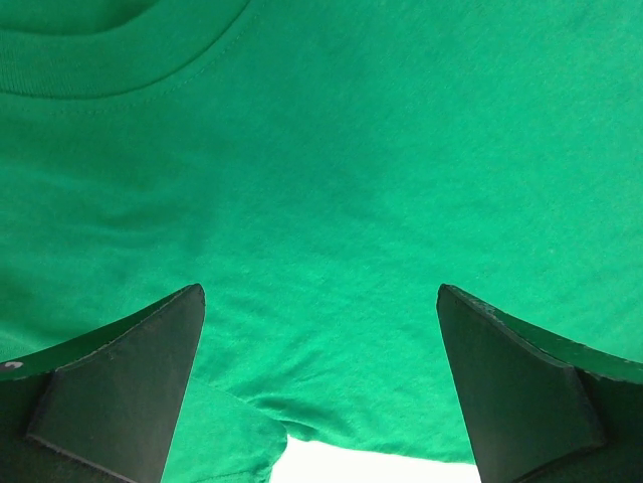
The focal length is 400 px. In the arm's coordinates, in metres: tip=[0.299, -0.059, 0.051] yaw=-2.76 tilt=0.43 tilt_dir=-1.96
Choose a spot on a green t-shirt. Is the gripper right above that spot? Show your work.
Green t-shirt: pixel (317, 161)
Going straight down, the gripper lands at: (294, 241)
Error right in the picture: about 0.011 m
Error up in the picture: about 0.038 m
Picture right, in the arm's axes = (cos(yaw), sin(yaw)) = (cos(-2.76), sin(-2.76)) = (-0.928, -0.372)
Picture up, in the arm's axes = (-sin(yaw), cos(yaw)) = (0.372, -0.928)
Move = error right * picture right + error up * picture up = 0.011 * (-0.928, -0.372) + 0.038 * (0.372, -0.928) = (0.004, -0.039) m
New position = tip + move = (0.299, -0.059) + (0.004, -0.039) = (0.303, -0.098) m
Length of the move = sqrt(0.004^2 + (-0.039)^2) = 0.039 m
Lined up (within 0.02 m)? 0.039 >= 0.02, so no
